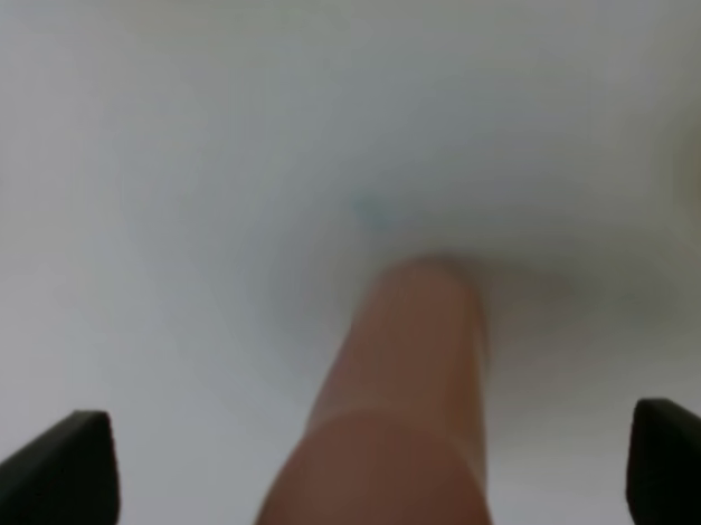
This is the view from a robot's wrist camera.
The estimated depth of point (79, 169) from the camera is 174 millimetres.
In this image, the depth of point (475, 146) is roughly 161 millimetres.
Point (493, 487) is at a depth of 184 millimetres.
Along the camera's viewing axis, point (77, 236) is 179 millimetres out.
Point (188, 172) sits 171 millimetres from the camera.
